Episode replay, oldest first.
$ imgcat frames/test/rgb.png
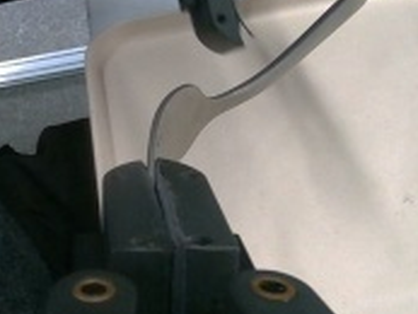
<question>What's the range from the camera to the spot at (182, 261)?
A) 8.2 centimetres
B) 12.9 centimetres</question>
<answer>A</answer>
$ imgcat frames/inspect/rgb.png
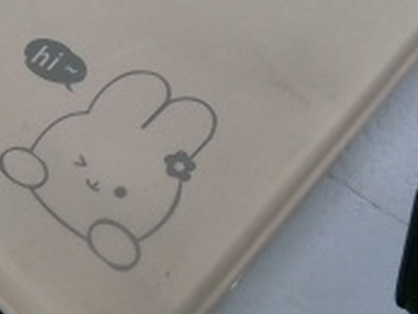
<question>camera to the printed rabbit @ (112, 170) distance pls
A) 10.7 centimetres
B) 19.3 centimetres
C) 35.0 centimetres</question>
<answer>B</answer>
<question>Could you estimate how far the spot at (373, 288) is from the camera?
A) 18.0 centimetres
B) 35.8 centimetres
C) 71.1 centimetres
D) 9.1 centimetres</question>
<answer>A</answer>
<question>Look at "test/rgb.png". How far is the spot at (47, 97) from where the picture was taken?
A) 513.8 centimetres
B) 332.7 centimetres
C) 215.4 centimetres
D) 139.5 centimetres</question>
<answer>D</answer>
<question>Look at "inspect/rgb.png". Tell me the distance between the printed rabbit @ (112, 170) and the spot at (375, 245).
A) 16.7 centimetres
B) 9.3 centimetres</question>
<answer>B</answer>
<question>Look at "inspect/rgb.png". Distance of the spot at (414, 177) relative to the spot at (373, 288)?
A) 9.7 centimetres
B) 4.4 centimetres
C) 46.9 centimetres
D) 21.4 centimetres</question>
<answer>B</answer>
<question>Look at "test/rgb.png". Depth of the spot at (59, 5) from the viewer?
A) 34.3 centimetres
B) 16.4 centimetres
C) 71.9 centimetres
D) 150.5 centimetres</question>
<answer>D</answer>
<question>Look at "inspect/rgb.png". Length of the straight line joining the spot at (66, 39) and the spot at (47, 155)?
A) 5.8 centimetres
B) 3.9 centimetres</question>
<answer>A</answer>
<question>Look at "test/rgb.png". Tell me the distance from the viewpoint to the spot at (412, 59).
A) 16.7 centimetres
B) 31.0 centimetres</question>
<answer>B</answer>
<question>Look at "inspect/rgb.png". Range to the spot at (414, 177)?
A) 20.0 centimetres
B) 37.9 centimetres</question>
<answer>A</answer>
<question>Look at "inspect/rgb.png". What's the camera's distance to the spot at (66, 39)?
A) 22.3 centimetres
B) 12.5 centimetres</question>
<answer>A</answer>
